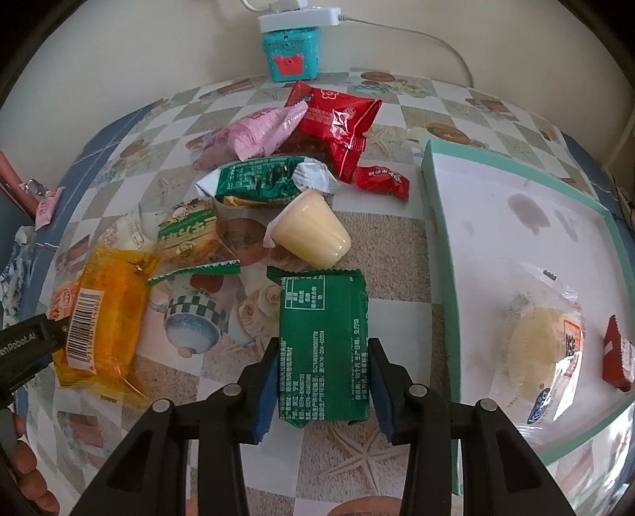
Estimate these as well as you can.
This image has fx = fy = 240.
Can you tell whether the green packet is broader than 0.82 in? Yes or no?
yes
